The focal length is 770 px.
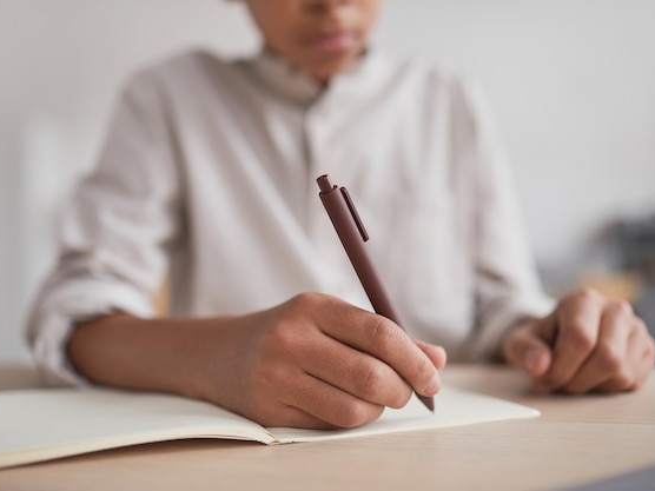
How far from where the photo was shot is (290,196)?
0.89 meters

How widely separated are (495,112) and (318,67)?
3266mm

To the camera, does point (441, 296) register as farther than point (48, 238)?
No

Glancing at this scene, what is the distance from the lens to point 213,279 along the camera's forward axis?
872mm

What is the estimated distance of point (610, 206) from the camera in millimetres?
3861

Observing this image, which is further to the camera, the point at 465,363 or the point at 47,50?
the point at 47,50

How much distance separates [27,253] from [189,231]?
2.57 meters

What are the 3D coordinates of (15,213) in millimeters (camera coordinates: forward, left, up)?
(3168, 1299, 133)

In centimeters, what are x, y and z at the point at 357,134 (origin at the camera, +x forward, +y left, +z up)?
(91, -4, 13)

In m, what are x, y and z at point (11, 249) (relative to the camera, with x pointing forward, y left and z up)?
(3.20, 1.33, -0.01)

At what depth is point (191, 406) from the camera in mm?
506

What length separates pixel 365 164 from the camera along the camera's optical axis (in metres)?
0.91

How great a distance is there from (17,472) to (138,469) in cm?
6

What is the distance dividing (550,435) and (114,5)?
3749 mm

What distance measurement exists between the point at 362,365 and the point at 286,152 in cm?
49

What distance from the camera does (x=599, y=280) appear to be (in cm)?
294

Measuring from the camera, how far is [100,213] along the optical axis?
0.79 meters

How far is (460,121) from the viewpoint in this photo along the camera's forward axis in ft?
3.15

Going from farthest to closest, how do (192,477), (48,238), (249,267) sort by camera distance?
1. (48,238)
2. (249,267)
3. (192,477)

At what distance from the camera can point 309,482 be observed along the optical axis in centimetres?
34

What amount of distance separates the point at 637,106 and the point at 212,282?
138 inches

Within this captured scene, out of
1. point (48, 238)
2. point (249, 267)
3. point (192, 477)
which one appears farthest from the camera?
point (48, 238)

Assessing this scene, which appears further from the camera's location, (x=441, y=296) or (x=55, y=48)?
(x=55, y=48)
